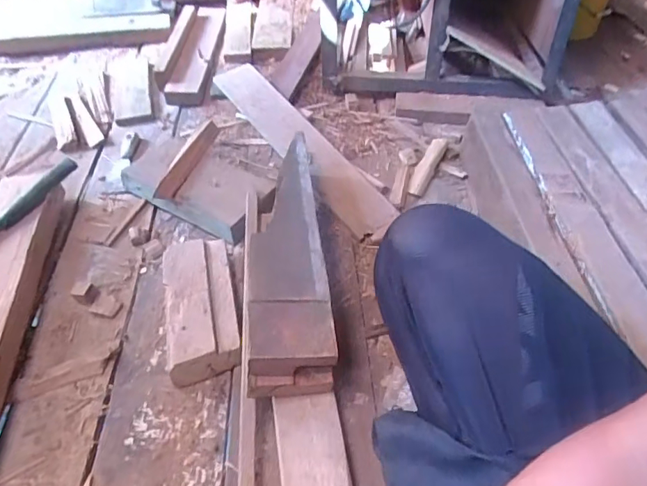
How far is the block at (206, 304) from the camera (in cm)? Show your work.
Edge pixels: (197, 239), (205, 380)
True size ≈ 23.0 cm
Size in pixels = sqrt((205 - 197)^2 + (380 - 239)^2) = 141 px
Focal length ≈ 490 px
Depth = focal length * true size / size in pixels = 490 * 23.0 / 141 = 79.9 cm
